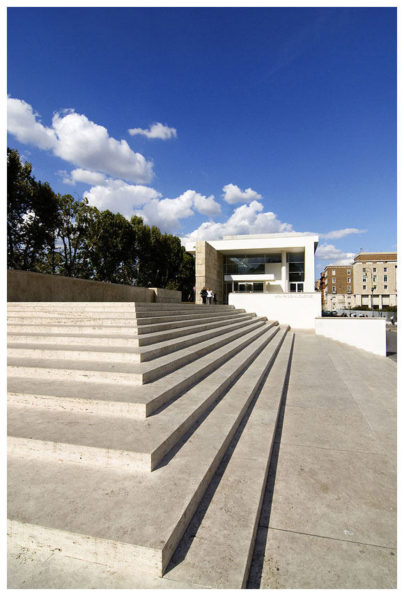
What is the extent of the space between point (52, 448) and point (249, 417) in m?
2.67

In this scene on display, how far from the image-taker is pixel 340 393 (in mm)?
5934

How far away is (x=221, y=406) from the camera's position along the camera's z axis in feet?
14.0

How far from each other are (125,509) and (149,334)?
4.12 metres

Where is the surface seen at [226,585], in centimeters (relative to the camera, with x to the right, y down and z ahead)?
(15, 180, 180)

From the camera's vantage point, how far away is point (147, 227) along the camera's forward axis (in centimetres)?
3588

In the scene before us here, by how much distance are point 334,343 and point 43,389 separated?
13981 millimetres

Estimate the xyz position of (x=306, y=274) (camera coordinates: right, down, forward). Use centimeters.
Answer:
(1119, -255, 3089)

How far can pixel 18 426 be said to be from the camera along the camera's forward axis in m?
3.11

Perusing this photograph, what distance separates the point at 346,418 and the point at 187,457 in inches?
125

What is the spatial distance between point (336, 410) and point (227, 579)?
3899 mm

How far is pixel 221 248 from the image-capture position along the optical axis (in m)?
32.3

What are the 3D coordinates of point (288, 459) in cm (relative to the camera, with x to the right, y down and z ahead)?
(107, 199, 354)

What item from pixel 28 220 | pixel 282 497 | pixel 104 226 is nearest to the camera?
pixel 282 497

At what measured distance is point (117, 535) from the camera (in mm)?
1947

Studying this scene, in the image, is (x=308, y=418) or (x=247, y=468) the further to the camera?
(x=308, y=418)

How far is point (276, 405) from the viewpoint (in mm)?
4770

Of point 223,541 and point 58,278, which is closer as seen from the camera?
point 223,541

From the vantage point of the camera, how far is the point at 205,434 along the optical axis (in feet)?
11.0

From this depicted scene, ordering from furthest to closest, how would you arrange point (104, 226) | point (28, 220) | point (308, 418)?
point (104, 226), point (28, 220), point (308, 418)

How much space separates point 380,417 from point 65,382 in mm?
5176

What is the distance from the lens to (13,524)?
81.7 inches

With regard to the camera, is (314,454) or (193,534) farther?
(314,454)
